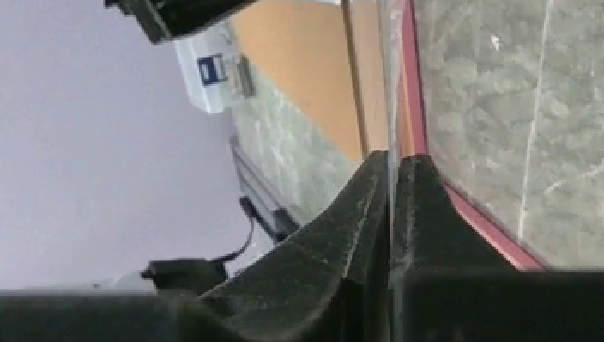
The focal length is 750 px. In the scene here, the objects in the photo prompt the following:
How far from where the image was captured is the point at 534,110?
0.259 metres

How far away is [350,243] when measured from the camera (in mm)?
96

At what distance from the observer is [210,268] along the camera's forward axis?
2.191 feet

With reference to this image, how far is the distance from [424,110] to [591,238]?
12.5 centimetres

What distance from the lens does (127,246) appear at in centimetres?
94.0

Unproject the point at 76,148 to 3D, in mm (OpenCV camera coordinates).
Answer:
(-246, -28, 884)

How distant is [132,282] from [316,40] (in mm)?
288

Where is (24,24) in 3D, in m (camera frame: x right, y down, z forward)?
(-0.287, -0.156, 0.826)

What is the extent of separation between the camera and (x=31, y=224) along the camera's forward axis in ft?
2.935

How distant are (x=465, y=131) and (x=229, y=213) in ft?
2.219

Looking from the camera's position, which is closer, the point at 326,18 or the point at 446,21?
the point at 446,21

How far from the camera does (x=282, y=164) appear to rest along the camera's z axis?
27.93 inches

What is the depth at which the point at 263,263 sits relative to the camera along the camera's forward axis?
3.73 inches

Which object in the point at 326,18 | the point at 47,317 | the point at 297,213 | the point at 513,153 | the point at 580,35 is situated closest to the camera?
the point at 47,317

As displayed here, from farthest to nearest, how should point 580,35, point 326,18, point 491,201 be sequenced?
point 326,18 → point 491,201 → point 580,35

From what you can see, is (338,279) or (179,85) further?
(179,85)

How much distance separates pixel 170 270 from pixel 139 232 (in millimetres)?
290

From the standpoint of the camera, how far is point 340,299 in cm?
7.7

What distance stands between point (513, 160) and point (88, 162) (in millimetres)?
688

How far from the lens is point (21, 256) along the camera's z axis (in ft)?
2.959

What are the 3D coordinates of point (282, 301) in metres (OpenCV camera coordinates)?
(-0.002, 0.013, 0.078)

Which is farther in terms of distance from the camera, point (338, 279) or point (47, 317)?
point (338, 279)

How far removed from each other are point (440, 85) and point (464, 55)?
3.2cm
